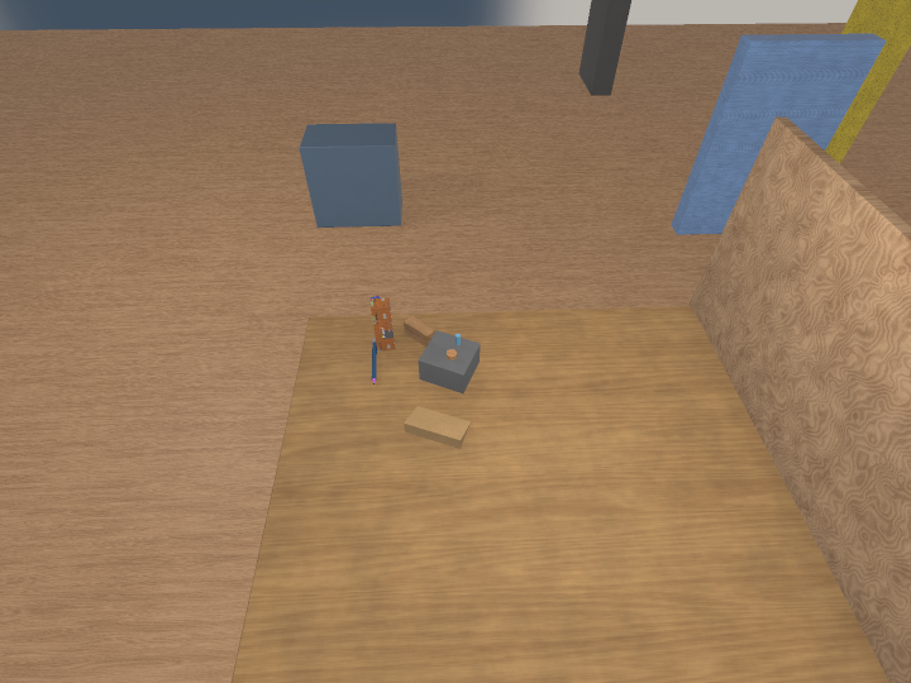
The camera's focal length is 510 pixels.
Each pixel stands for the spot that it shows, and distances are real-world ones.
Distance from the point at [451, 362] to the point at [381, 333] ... 0.168 metres
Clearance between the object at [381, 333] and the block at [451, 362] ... 0.083 metres
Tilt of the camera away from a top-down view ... 43 degrees
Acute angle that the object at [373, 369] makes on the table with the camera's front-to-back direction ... 6 degrees
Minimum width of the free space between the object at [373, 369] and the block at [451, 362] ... 0.088 metres
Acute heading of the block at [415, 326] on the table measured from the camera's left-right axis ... 39 degrees
